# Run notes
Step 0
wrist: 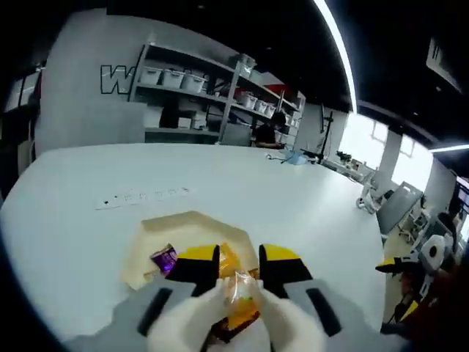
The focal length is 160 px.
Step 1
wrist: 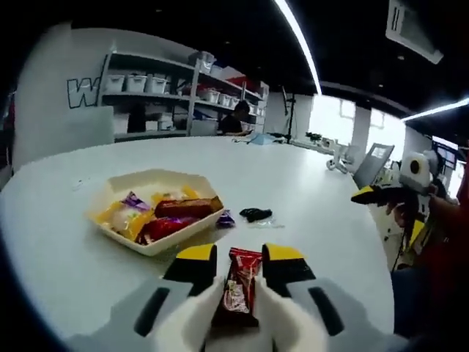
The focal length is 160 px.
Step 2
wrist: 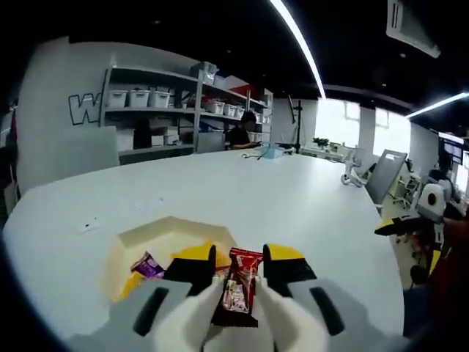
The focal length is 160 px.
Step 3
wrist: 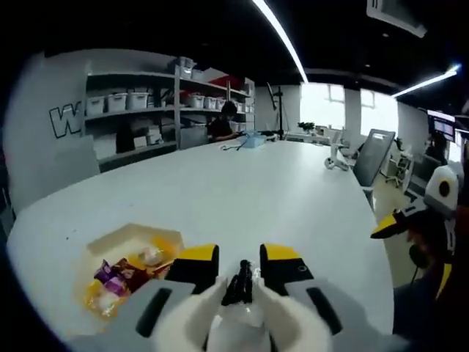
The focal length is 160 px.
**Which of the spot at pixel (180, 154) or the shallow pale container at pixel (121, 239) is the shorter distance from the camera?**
the shallow pale container at pixel (121, 239)

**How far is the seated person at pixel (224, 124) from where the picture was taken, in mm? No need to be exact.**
about 2145 mm

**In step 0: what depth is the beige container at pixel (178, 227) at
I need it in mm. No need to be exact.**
about 262 mm

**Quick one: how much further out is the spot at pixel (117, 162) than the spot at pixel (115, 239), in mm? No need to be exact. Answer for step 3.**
about 1705 mm

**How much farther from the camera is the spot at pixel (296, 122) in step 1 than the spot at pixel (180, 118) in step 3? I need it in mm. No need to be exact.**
2164 mm

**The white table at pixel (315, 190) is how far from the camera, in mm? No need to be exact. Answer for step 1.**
about 387 mm

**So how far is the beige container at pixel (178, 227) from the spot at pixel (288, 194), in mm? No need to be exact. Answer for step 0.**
about 439 mm

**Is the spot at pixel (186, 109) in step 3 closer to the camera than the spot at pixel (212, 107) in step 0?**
yep

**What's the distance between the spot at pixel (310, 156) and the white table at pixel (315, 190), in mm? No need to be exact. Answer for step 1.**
about 765 mm

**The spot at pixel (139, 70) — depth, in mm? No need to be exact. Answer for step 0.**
about 1148 mm

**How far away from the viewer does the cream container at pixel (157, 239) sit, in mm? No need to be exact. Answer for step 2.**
about 231 mm

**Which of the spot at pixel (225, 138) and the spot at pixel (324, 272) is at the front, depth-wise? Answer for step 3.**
the spot at pixel (324, 272)

